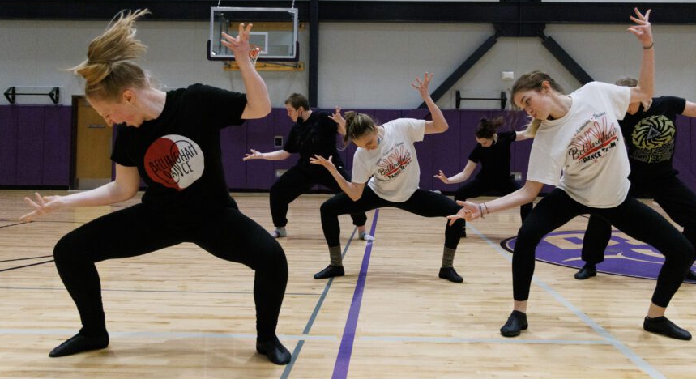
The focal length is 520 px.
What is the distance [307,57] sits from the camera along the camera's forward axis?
13636mm

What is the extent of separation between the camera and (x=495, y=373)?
2154mm

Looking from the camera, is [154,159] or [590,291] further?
[590,291]

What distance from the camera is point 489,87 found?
13.4 m

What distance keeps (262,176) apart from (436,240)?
8.19m

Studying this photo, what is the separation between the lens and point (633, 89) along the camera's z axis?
2869 millimetres

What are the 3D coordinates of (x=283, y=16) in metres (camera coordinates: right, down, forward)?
(-1.52, -4.13, 12.55)

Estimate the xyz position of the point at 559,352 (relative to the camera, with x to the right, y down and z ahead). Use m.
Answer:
(1.00, 0.77, 2.40)

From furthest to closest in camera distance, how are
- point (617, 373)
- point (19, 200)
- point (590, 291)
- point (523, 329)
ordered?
point (19, 200) > point (590, 291) > point (523, 329) > point (617, 373)

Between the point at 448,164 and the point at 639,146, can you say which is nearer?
the point at 639,146

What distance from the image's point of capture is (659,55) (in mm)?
13026

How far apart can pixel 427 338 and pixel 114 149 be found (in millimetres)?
1750

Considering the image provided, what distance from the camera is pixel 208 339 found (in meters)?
2.64

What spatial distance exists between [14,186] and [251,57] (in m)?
14.5

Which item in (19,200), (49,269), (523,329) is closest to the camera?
(523,329)

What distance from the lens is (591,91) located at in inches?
110

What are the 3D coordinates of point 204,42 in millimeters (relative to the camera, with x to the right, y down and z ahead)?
(-3731, -3837, 13804)

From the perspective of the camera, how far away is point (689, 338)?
2548 mm

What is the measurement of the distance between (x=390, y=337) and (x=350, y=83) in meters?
11.6

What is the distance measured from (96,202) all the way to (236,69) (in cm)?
1205

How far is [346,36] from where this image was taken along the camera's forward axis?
13.6 metres

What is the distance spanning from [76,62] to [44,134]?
205 centimetres

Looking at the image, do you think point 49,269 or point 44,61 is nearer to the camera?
point 49,269
